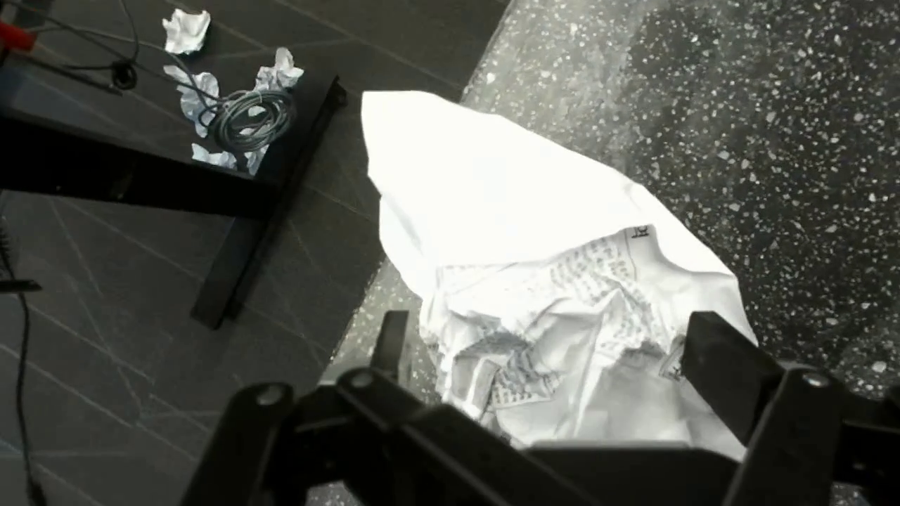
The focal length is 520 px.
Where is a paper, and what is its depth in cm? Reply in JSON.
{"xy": [185, 27], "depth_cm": 115.5}
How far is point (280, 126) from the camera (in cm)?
106.0
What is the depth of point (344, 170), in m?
1.155
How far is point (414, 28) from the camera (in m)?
1.119
